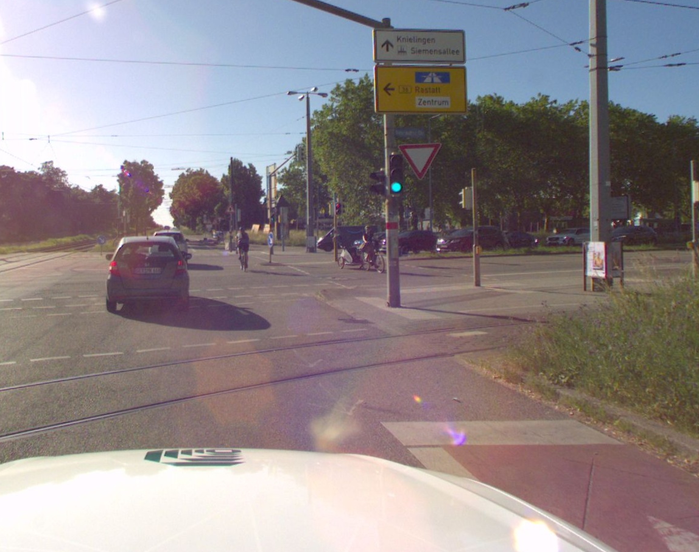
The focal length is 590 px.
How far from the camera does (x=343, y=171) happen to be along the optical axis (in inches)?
2363

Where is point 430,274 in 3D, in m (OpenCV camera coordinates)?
(2.57, -0.09, 22.77)

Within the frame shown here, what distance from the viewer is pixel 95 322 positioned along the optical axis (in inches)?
394

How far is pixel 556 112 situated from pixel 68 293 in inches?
2694

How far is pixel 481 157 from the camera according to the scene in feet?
222

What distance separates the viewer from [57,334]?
865cm

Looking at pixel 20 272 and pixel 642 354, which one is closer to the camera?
pixel 642 354

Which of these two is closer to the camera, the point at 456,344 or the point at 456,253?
the point at 456,344

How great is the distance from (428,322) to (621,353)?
16.9 ft

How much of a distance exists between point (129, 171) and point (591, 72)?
170 feet

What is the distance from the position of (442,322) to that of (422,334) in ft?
4.71

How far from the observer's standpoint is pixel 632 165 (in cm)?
7800

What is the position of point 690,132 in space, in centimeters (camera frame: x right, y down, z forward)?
(3968, -1787, 8550)

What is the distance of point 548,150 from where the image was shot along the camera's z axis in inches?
2683

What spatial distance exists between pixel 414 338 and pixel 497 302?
5.49m

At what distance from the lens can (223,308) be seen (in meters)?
12.5

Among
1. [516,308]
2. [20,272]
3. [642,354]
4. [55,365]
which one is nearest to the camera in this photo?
[642,354]

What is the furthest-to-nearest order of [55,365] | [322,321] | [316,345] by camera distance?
[322,321] → [316,345] → [55,365]

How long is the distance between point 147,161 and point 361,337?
59.3 metres

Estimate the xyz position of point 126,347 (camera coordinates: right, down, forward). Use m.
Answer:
(-3.18, 1.04, 8.03)

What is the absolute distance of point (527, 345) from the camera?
25.2 feet

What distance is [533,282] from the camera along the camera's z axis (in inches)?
785

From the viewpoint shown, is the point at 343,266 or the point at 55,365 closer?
the point at 55,365
